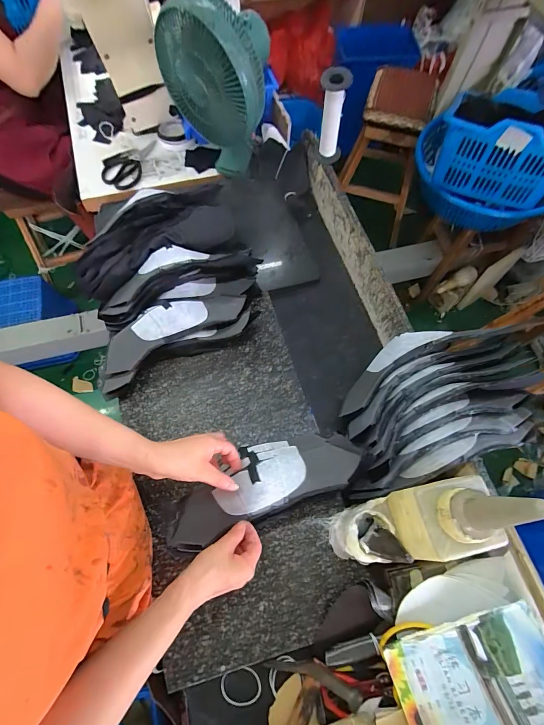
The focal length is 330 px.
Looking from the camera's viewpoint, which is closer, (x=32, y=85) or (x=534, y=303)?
(x=32, y=85)

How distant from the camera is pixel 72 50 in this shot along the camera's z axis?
1.17 m

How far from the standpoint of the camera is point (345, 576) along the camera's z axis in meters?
0.49

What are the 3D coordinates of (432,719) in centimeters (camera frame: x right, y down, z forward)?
(20.7, 46.3, 36.9)

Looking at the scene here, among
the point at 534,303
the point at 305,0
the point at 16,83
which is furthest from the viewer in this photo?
the point at 305,0

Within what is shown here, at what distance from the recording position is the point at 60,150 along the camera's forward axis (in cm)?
115.4

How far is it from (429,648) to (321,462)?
11.41 inches

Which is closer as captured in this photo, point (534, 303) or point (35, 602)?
point (35, 602)

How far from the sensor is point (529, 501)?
1.135ft

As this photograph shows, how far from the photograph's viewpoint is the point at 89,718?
0.25 meters

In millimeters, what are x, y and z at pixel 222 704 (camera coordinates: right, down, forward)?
(-74, 505, 408)

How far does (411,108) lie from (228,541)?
159.6 cm

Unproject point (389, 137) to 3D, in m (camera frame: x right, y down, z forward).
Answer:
(0.424, -0.802, 1.385)

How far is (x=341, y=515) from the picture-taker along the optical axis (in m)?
0.53

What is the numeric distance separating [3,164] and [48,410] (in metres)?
1.20

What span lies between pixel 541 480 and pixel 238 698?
1.32 metres

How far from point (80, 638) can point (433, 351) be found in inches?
22.04

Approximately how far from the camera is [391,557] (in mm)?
408

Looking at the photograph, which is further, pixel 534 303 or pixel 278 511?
pixel 534 303

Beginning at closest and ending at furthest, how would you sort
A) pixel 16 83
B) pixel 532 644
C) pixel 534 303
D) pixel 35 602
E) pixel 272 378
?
pixel 35 602 < pixel 532 644 < pixel 272 378 < pixel 16 83 < pixel 534 303

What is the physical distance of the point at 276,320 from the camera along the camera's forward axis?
718mm

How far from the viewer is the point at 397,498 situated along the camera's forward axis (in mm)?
491

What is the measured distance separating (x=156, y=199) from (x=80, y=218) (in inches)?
15.24
